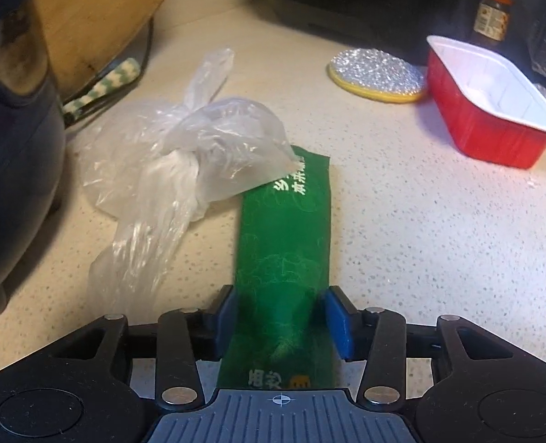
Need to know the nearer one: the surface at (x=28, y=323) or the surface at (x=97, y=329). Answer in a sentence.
The surface at (x=97, y=329) is nearer.
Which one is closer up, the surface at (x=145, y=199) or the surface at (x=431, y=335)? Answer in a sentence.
It looks like the surface at (x=431, y=335) is nearer.
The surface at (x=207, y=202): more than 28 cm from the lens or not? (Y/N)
N
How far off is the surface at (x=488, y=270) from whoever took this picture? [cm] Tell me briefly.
Close to 19.4 cm.
